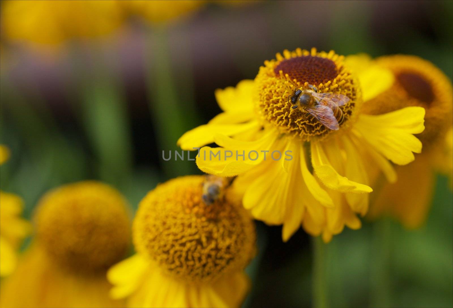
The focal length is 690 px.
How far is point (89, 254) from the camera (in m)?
0.159
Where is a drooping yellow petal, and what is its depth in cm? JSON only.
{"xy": [209, 133], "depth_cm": 12.6}
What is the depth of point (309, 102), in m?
0.116
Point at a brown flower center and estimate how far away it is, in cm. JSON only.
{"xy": [308, 69], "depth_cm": 12.1}
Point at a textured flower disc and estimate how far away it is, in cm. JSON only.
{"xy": [193, 232], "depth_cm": 12.1}
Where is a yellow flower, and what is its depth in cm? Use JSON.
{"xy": [305, 141], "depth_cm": 12.2}
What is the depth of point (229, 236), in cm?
12.2
